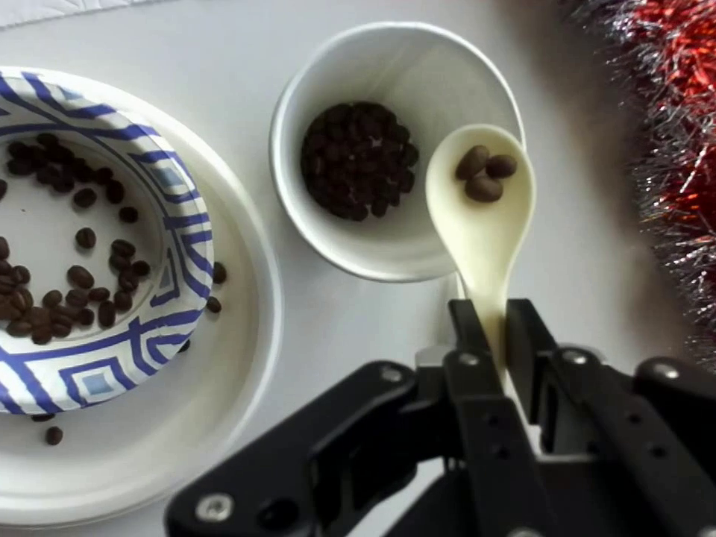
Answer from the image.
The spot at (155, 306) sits 279mm from the camera.
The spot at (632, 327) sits 343mm from the camera.
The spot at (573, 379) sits 115mm from the camera.
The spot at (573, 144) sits 315mm from the camera.
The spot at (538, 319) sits 149mm from the camera.
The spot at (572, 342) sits 337mm from the camera.
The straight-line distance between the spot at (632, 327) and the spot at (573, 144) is 126mm.
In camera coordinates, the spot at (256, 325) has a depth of 287mm.
